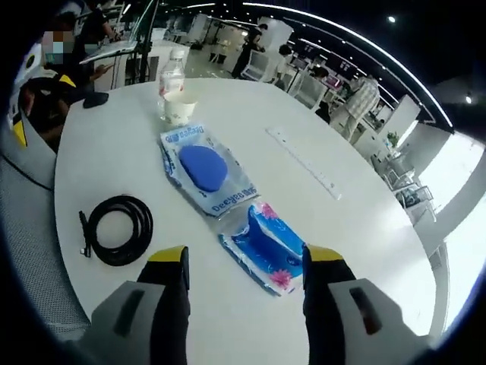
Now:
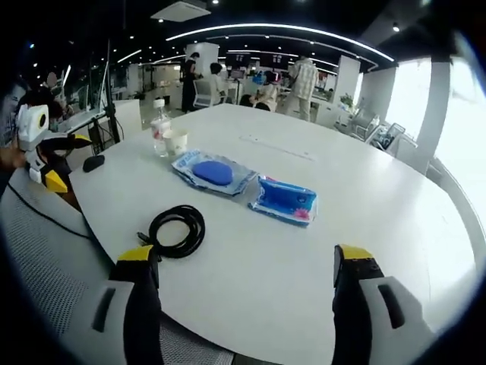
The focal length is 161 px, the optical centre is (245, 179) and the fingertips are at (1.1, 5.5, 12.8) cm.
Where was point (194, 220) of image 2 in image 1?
[141, 227]
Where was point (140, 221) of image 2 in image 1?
[93, 197]
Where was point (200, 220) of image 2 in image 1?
[147, 229]
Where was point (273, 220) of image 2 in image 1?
[241, 271]
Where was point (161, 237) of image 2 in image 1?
[101, 230]
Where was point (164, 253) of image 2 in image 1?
[96, 251]
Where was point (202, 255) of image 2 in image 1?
[130, 273]
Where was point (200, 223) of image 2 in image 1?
[144, 234]
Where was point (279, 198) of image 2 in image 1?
[262, 247]
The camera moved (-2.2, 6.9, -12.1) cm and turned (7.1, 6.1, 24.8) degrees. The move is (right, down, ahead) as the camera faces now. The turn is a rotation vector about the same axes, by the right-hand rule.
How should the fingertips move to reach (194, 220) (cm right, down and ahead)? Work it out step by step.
In image 1: (141, 227)
Lens distortion: too large to triangulate
Estimated depth ≈ 27.5 cm
Right of the camera ≈ -9.3 cm
Down from the camera ≈ 7.6 cm
From the fingertips = (right, down, depth) - fingertips = (-9.3, 7.6, 27.5) - (1.1, 5.5, 12.8) = (-10.4, 2.1, 14.7) cm
Between the fingers? no
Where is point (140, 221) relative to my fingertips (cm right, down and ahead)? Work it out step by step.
In image 1: (93, 197)
Lens distortion: too large to triangulate
Estimated depth ≈ 25.8 cm
Right of the camera ≈ -20.5 cm
Down from the camera ≈ 8.3 cm
From the fingertips = (right, down, depth) - fingertips = (-20.5, 8.3, 25.8) - (1.1, 5.5, 12.8) = (-21.6, 2.8, 13.0) cm
Between the fingers? no
